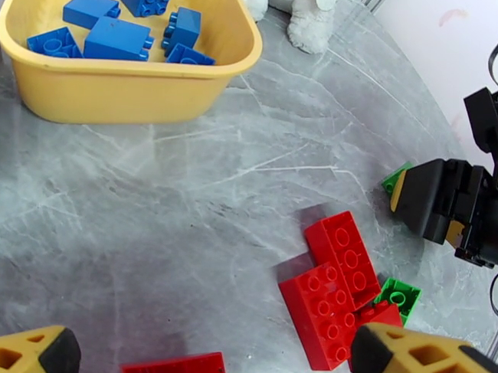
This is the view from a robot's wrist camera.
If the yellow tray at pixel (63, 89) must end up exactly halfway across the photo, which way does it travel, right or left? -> Right
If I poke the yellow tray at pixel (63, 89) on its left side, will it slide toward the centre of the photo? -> Yes
